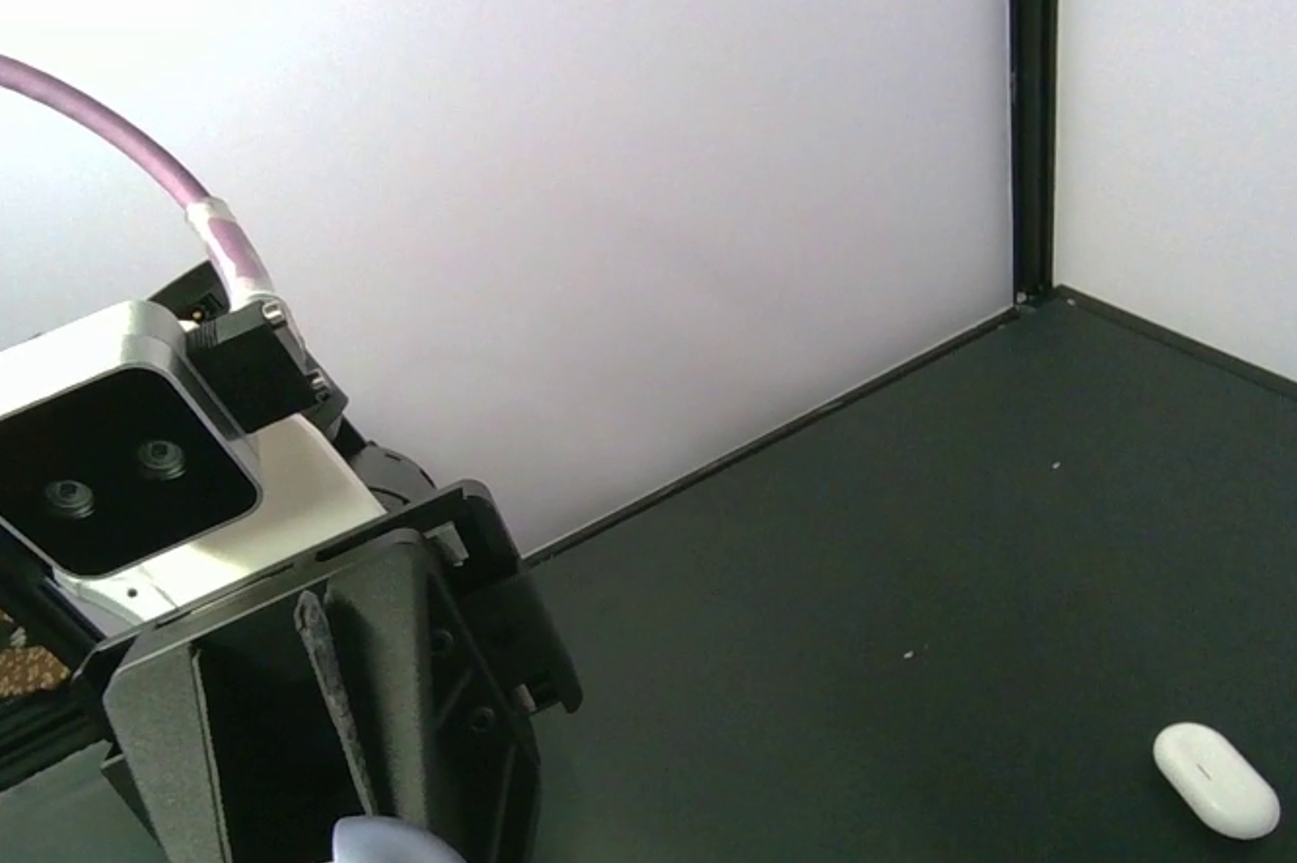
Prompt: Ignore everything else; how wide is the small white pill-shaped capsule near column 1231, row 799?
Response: Looks like 4.1 cm.

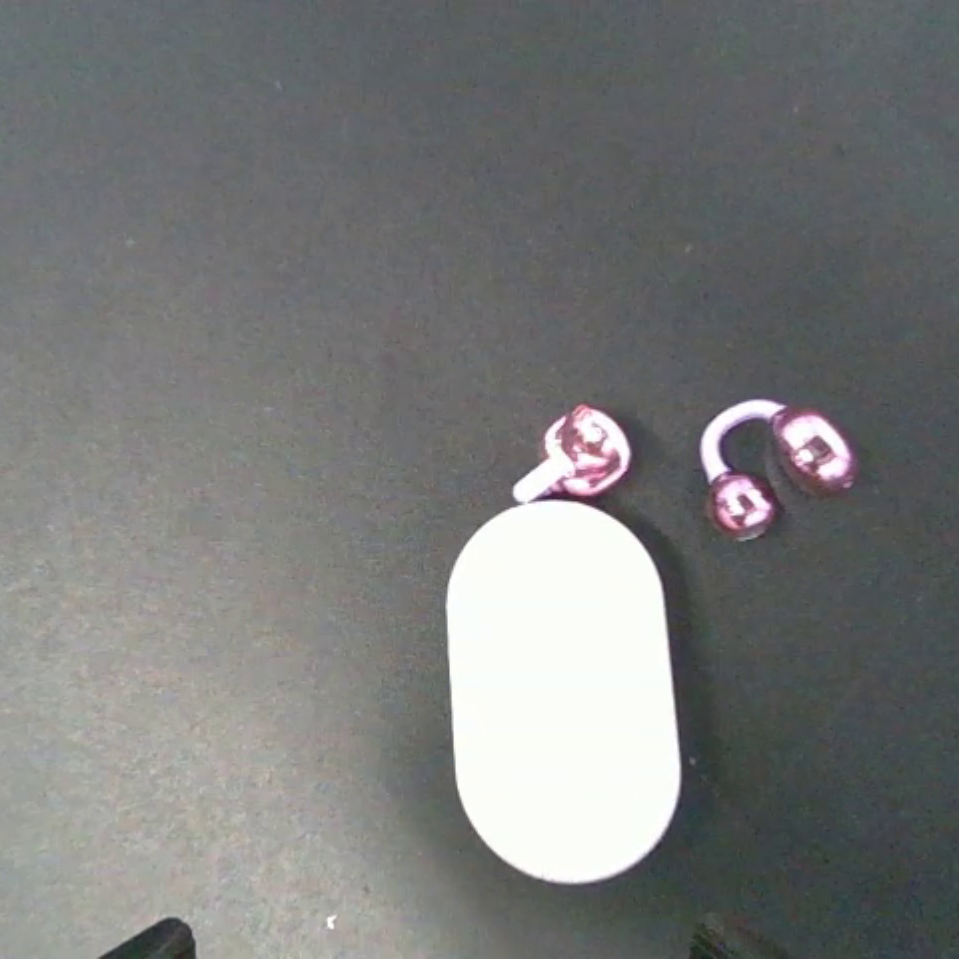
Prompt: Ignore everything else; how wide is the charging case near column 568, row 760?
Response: Looks like 4.1 cm.

